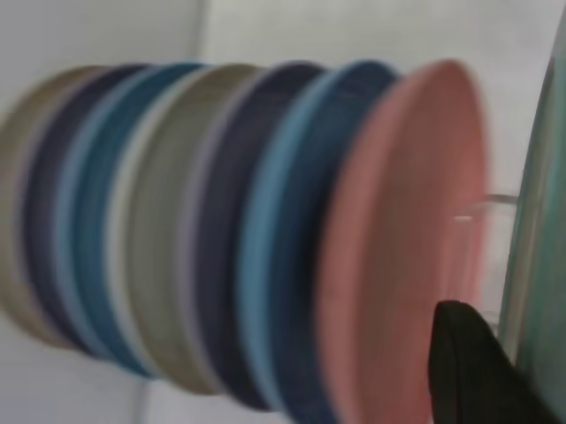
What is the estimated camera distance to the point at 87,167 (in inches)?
11.09

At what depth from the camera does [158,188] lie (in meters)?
0.26

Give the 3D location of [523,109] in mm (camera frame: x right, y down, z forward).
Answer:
(154, -71, 359)

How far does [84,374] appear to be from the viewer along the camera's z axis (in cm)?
49.9

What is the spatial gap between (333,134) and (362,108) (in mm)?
32

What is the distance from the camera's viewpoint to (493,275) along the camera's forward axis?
361 mm

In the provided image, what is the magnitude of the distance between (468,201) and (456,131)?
0.06 metres

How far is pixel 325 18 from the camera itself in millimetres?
430

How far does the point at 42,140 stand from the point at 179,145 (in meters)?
0.09

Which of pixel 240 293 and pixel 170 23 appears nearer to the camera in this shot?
pixel 240 293

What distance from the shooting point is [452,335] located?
0.11 metres

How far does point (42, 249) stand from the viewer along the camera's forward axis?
0.31m

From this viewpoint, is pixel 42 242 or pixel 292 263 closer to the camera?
pixel 292 263

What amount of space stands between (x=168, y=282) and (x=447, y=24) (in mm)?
268

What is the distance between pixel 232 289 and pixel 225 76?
0.395 feet

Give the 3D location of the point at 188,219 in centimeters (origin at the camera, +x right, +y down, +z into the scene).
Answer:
(-4.5, 0.1, 24.2)

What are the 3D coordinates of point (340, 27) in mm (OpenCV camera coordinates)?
(40, -149, 424)

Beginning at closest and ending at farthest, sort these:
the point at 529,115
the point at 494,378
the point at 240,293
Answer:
the point at 494,378
the point at 240,293
the point at 529,115

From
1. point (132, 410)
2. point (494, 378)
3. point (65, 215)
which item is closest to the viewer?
point (494, 378)

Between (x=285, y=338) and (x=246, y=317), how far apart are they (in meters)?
0.02

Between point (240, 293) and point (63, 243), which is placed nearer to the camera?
point (240, 293)

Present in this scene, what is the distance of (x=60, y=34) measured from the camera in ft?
1.49

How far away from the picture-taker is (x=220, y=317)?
24.6 centimetres
